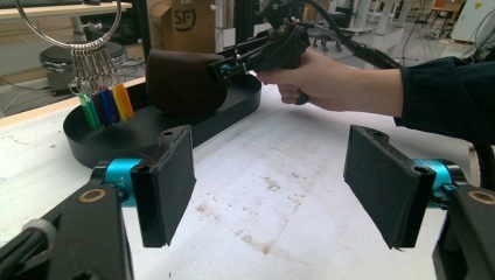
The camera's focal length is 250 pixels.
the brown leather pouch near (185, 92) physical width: 10.3 cm
